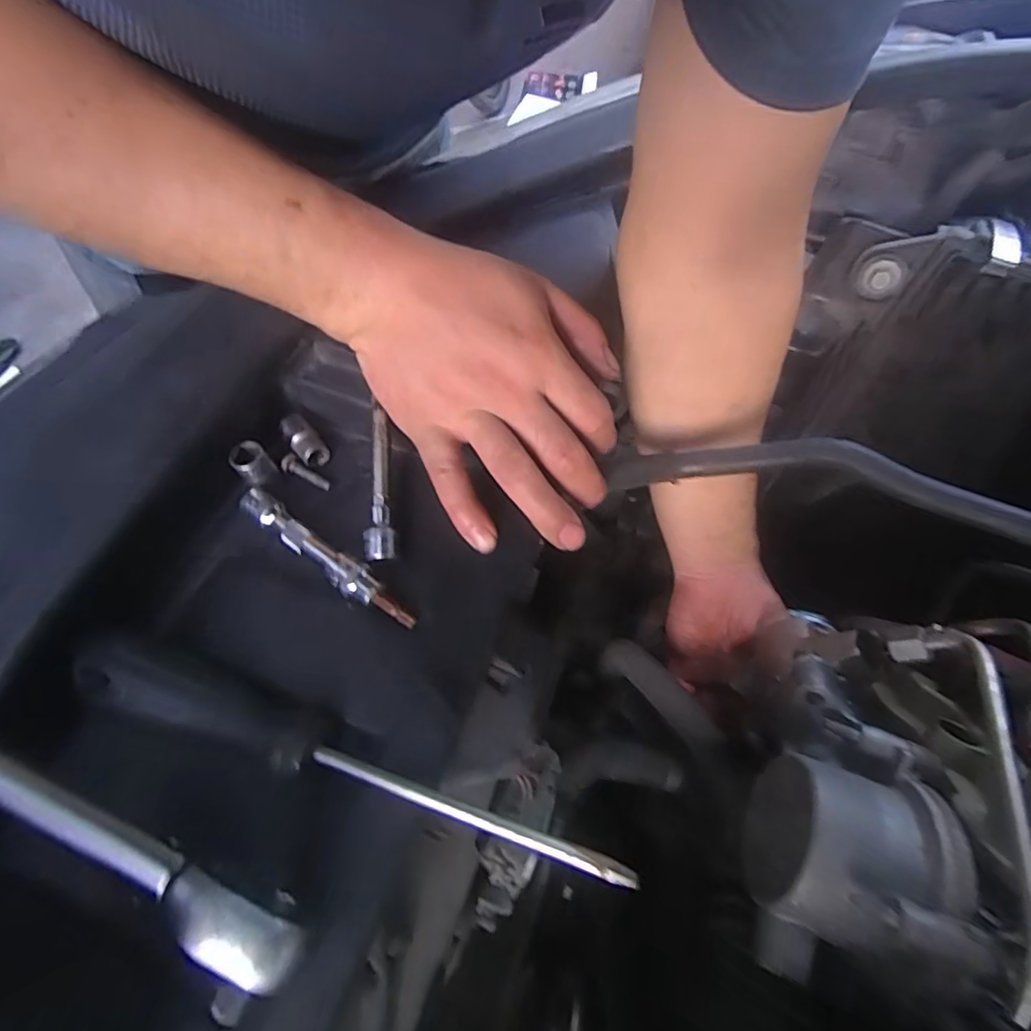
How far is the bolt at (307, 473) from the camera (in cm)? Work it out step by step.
Edges: (283, 456), (328, 490)
Real span across the line of sight ≈ 3.0 cm
Apparent span = √((328 − 283)² + (490 − 456)²) = 56 px
Focal length ≈ 550 px
Depth = focal length × real span ÷ apparent span = 550 × 3.0 ÷ 56 = 29.5 cm
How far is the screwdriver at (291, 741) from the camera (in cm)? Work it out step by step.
Edges: (72, 676), (634, 873)
Real span across the line of sight ≈ 23.0 cm
Apparent span = √((634 − 72)² + (873 − 676)²) = 596 px
Depth = focal length × real span ÷ apparent span = 550 × 23.0 ÷ 596 = 21.2 cm
